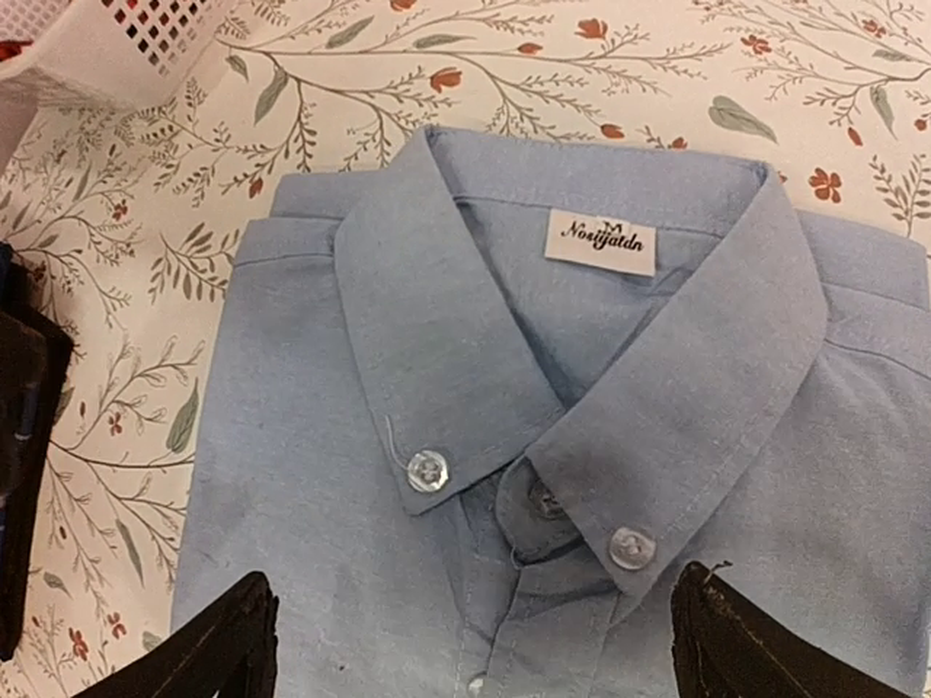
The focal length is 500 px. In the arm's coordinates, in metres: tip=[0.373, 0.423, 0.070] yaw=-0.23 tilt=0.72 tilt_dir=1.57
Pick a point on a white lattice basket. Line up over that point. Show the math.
White lattice basket: pixel (114, 51)
Spot straight below the gripper: (498, 570)
Gap right in the picture ≈ -0.189 m
Gap up in the picture ≈ 0.231 m
Picture right, in the arm's axes = (cos(yaw), sin(yaw)) = (cos(-0.23), sin(-0.23)) = (0.974, -0.228)
Picture up, in the arm's axes = (-sin(yaw), cos(yaw)) = (0.228, 0.974)
Move = gap right × picture right + gap up × picture up = -0.189 × (0.974, -0.228) + 0.231 × (0.228, 0.974) = (-0.131, 0.268) m
Target = tip + move = (0.373, 0.423) + (-0.131, 0.268) = (0.242, 0.691) m
Length of the move = √((-0.131)² + 0.268²) = 0.298 m
Already lined up (within 0.02 m)? 0.298 ≥ 0.02, so no
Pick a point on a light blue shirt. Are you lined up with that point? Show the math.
Light blue shirt: pixel (473, 447)
Spot straight below the gripper: (498, 570)
Gap right in the picture ≈ -0.006 m
Gap up in the picture ≈ 0.034 m
Picture right, in the arm's axes = (cos(yaw), sin(yaw)) = (cos(-0.23), sin(-0.23)) = (0.974, -0.228)
Picture up, in the arm's axes = (-sin(yaw), cos(yaw)) = (0.228, 0.974)
Move = gap right × picture right + gap up × picture up = -0.006 × (0.974, -0.228) + 0.034 × (0.228, 0.974) = (0.002, 0.034) m
Target = tip + move = (0.373, 0.423) + (0.002, 0.034) = (0.375, 0.457) m
Length of the move = √(0.002² + 0.034²) = 0.034 m
Lined up (within 0.02 m)? 0.034 ≥ 0.02, so no
